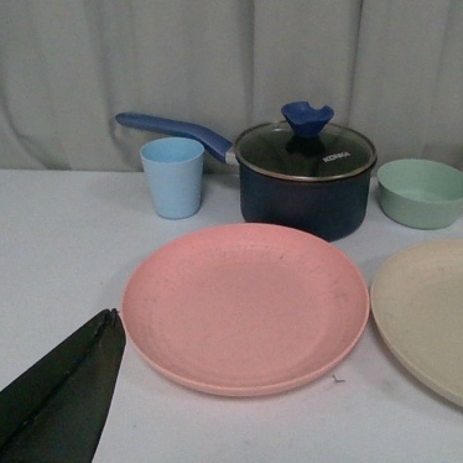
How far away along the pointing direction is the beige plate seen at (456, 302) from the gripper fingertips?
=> Approximately 0.295 m.
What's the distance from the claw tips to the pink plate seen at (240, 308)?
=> Approximately 0.382 m.
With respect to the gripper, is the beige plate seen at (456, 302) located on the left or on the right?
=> Right.
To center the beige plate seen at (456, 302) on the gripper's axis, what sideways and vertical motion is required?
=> 0.174 m to the right, then 0.250 m down.
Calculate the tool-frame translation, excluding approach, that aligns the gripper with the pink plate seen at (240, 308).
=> 0.036 m to the left, then 0.250 m down.
